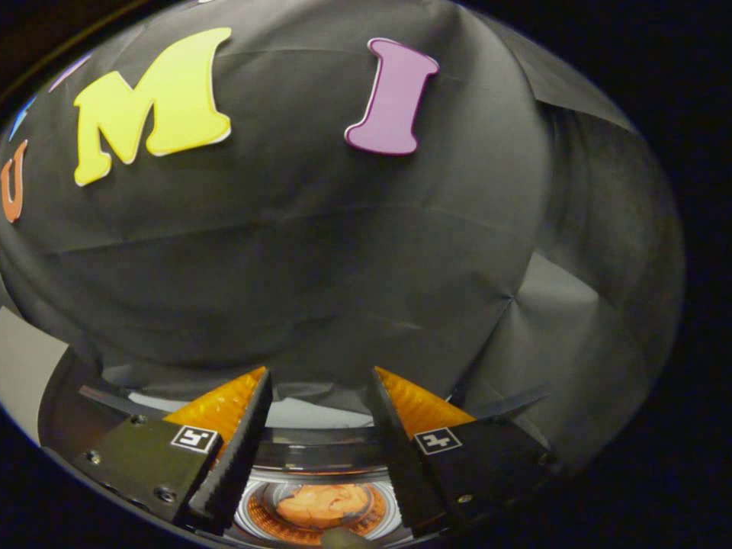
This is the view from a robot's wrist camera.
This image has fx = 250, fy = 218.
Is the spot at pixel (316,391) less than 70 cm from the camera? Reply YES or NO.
NO.

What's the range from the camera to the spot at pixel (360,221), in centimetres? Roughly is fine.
Roughly 47 cm.

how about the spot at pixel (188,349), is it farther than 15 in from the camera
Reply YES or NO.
YES.

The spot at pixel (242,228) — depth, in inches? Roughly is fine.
Roughly 16 in.

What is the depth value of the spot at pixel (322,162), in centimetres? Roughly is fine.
Roughly 37 cm.

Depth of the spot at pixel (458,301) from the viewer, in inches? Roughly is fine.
Roughly 22 in.

